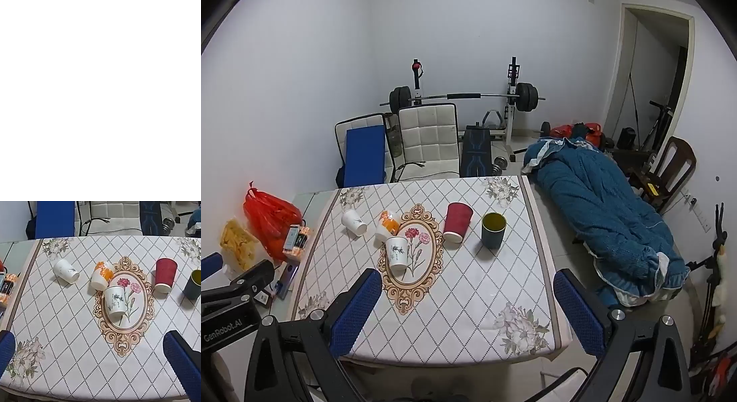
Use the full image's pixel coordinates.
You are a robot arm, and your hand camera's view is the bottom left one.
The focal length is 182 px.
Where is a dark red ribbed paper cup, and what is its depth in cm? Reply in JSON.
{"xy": [165, 275], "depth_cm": 59.9}
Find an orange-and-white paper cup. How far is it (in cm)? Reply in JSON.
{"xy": [102, 275], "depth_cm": 63.2}
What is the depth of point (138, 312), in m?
0.601
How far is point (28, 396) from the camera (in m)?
0.507
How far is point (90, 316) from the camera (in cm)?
61.5
